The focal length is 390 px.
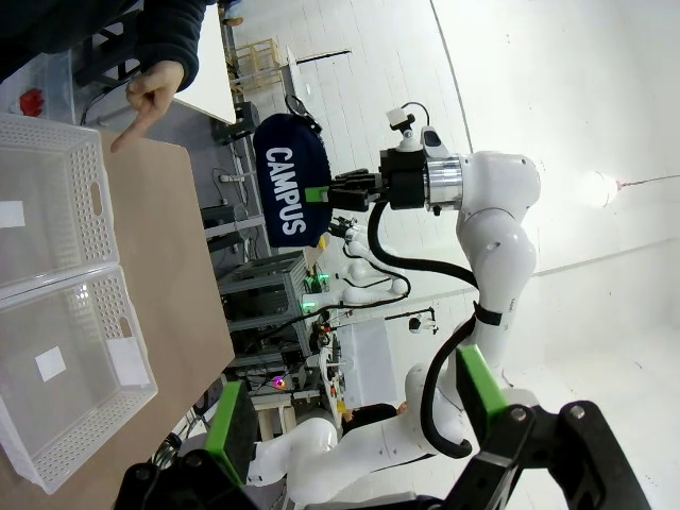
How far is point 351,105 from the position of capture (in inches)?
143.97

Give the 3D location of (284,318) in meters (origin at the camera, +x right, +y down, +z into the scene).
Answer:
(-0.362, 0.362, 2.414)

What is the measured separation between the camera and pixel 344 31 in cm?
351.6

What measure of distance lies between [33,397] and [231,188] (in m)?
3.451

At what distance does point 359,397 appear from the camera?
2.496m

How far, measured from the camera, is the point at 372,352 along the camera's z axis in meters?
2.444

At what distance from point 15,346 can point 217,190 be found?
10.087 feet

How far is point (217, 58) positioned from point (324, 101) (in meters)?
2.597

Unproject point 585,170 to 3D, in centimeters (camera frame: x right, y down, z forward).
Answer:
(253.7, -94.1, 336.6)

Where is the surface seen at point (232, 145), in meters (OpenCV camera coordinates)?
(-1.139, -1.212, 3.796)

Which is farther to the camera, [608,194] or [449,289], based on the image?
[449,289]

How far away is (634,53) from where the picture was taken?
9.705ft

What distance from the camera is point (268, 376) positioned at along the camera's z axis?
2671mm

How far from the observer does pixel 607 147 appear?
3268 mm

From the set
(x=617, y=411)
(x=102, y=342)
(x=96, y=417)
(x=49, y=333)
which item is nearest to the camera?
(x=49, y=333)

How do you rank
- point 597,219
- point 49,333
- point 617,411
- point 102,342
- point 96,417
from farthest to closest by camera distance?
1. point 597,219
2. point 617,411
3. point 102,342
4. point 96,417
5. point 49,333

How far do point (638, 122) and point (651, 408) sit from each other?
294.3 cm

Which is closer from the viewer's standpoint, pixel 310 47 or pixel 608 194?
pixel 608 194

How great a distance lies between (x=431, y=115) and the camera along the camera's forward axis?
3.552 m

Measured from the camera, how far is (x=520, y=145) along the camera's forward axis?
345.8 cm

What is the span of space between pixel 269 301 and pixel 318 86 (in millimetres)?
2316

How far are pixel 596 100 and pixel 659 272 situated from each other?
206.9 centimetres
